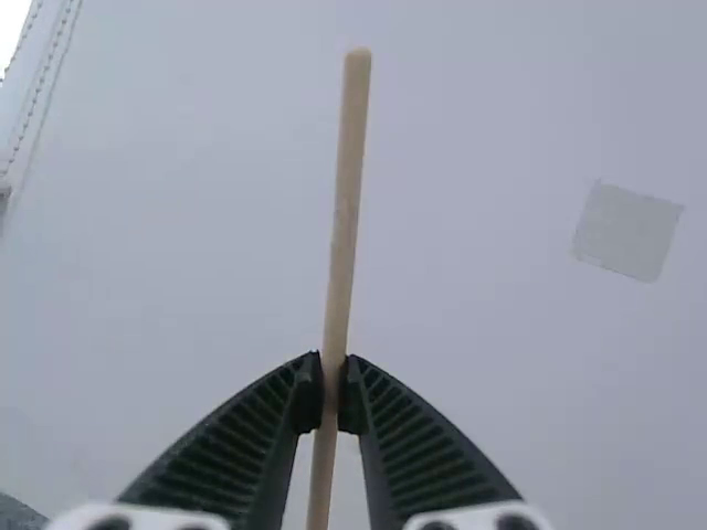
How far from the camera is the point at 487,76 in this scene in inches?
14.74

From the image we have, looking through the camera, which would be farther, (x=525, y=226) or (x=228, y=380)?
(x=228, y=380)

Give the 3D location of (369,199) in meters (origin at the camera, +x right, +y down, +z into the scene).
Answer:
(0.003, -0.052, 0.388)

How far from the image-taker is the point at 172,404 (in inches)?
16.27

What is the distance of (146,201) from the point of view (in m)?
0.442

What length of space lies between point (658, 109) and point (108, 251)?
0.451 metres

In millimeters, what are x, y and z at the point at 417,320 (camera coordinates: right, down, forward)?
(38, 41, 371)

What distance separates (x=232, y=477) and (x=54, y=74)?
0.527 metres

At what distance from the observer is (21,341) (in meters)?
0.456

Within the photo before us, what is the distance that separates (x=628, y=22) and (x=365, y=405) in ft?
1.219

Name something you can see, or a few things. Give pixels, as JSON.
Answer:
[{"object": "chopstick", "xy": [347, 166]}]

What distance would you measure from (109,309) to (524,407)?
0.352 m

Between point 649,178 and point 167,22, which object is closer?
point 649,178

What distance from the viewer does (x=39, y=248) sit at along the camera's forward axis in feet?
1.518

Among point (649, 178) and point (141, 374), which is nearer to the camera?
point (649, 178)

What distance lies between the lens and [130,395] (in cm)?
42.4

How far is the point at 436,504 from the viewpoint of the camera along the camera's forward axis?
0.267 ft

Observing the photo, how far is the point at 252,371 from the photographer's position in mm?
401
